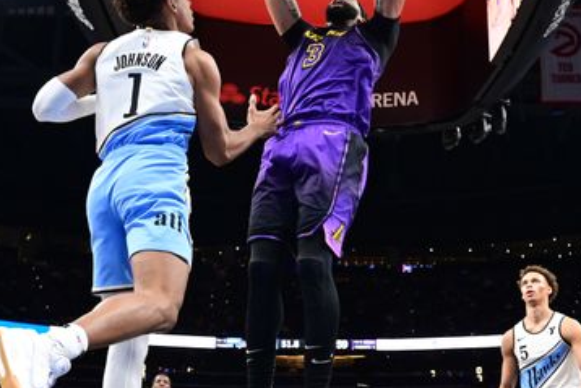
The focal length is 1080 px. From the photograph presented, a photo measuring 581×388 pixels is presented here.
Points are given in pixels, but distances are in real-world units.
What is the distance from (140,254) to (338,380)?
36293 mm

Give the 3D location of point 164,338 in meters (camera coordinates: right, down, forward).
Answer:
(-4.15, 4.78, 35.99)

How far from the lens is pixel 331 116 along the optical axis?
5370mm

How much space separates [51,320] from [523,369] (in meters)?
29.9

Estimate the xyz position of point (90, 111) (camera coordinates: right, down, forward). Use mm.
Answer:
(-971, -402, 5270)

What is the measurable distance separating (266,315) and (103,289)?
0.88 m

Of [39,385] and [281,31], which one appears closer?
[39,385]

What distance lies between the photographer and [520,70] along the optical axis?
701 centimetres

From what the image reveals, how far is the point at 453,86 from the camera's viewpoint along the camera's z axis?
7.79 metres

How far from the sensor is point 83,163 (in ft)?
125

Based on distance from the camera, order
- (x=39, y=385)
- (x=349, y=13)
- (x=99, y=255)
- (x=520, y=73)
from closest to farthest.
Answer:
(x=39, y=385), (x=99, y=255), (x=349, y=13), (x=520, y=73)

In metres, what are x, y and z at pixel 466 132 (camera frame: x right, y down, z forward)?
(1.41, -0.49, 8.56)

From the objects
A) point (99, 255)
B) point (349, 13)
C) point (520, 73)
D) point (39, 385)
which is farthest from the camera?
point (520, 73)

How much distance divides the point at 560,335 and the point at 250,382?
3267mm

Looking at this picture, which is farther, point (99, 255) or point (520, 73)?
point (520, 73)

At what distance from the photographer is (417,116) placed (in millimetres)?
7832

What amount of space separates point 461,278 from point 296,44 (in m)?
35.1

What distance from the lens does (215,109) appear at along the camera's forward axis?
4.64 m

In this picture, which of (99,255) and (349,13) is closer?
(99,255)

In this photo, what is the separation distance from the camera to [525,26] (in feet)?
21.2

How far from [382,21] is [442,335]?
33.0 m

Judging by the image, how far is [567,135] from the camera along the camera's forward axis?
34437 mm

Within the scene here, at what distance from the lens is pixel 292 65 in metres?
5.69
